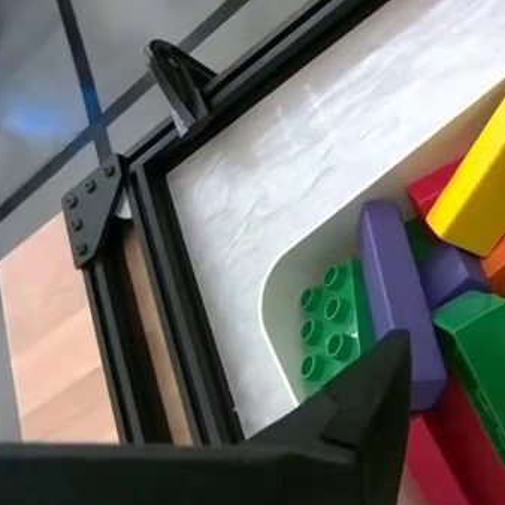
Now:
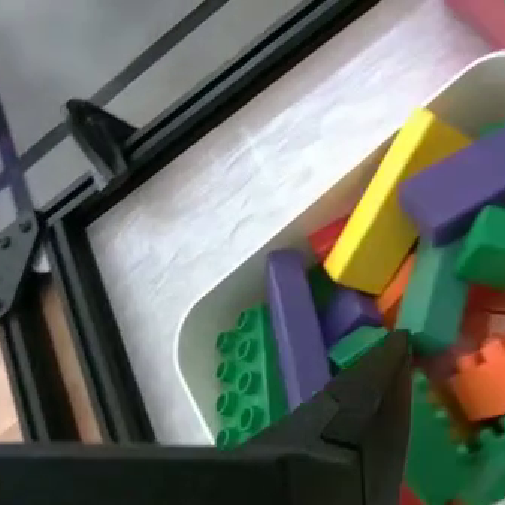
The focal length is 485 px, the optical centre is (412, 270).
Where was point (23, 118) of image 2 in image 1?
[106, 74]
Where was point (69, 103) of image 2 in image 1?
[152, 44]
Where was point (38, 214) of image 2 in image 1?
[121, 159]
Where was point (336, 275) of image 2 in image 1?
[441, 231]
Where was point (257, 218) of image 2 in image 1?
[341, 170]
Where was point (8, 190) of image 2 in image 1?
[92, 143]
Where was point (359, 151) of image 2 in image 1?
[455, 97]
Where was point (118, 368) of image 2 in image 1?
[196, 319]
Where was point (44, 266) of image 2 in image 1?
[126, 212]
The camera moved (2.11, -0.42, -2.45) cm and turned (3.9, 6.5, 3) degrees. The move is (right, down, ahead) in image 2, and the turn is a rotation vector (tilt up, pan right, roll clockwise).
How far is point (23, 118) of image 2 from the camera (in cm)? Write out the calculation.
In image 1: (106, 74)
Lens distortion: too large to triangulate
Estimated depth: about 169.2 cm
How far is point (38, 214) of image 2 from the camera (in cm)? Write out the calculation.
In image 1: (121, 159)
Lens distortion: too large to triangulate
Estimated depth: about 33.9 cm
